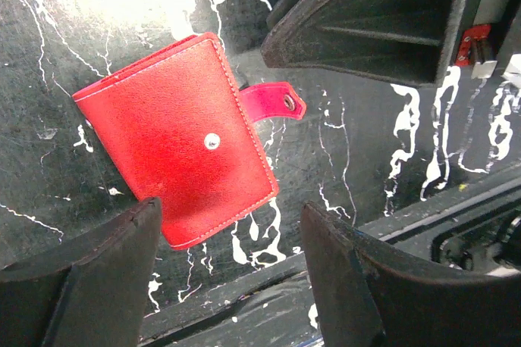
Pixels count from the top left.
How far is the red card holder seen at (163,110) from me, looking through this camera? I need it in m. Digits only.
0.166

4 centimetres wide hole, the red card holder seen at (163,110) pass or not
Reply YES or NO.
NO

